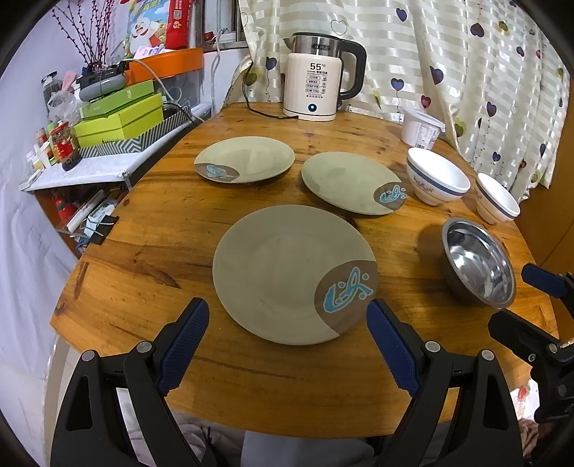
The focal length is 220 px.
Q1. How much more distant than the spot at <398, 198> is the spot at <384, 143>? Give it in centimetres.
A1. About 18.0 cm.

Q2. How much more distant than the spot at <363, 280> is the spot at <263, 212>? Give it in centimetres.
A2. About 4.7 cm.

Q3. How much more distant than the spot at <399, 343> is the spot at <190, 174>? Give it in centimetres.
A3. About 23.5 cm.

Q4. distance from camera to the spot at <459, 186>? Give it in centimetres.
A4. About 25.7 cm.

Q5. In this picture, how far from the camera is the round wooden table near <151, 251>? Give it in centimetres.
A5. About 21.0 cm.

